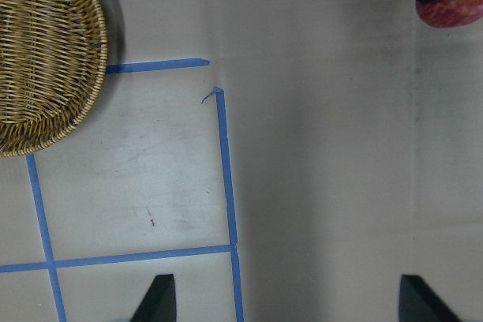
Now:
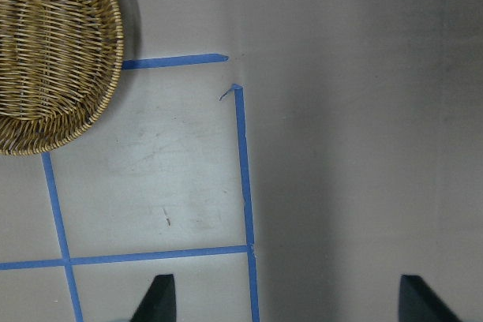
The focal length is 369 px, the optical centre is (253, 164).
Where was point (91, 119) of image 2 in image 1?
[75, 121]
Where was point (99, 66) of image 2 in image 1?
[83, 70]
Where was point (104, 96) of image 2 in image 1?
[88, 98]
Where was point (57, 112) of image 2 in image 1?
[42, 115]
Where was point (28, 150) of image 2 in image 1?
[13, 151]
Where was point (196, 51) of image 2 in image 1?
[178, 56]
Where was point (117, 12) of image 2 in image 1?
[102, 17]
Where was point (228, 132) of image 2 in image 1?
[210, 134]
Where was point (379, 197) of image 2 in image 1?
[357, 195]
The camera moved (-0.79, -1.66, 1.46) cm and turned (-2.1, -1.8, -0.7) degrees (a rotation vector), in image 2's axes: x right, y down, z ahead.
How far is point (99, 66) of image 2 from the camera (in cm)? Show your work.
In image 1: (83, 70)
Lens distortion: small
Corrected for the turn = (83, 70) rotated by (2.1, 1.8, 0.7) degrees = (96, 55)
Parallax in y = 55 - 66 = -11 px
Pixels from centre = 55 - 164 = -109 px
Depth = (focal length * move down - pixels from centre * move ahead) / parallax = (369 * (-1.66) - (-109) * 1.46) / (-11) = (-612.54 - (-159.14)) / (-11) = -453.4 / (-11) = 41.2 cm
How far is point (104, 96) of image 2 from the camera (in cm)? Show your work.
In image 1: (88, 98)
Lens distortion: small
Corrected for the turn = (88, 98) rotated by (2.1, 1.8, 0.7) degrees = (101, 83)
Parallax in y = 83 - 96 = -13 px
Pixels from centre = 83 - 164 = -81 px
Depth = (focal length * move down - pixels from centre * move ahead) / parallax = (369 * (-1.66) - (-81) * 1.46) / (-13) = (-612.54 - (-118.26)) / (-13) = -494.28 / (-13) = 38.0 cm
